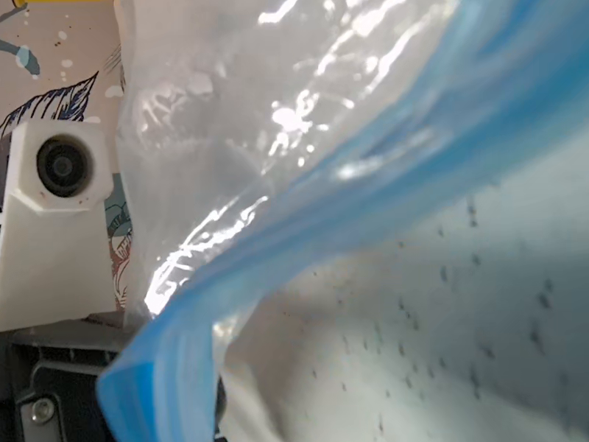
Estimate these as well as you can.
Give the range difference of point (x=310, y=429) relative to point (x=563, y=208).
around 9.9cm
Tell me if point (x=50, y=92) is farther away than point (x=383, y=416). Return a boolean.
true
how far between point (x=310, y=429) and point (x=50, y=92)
around 65.2cm
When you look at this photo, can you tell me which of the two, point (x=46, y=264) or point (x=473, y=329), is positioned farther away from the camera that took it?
point (x=46, y=264)
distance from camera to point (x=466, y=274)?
around 9.5cm
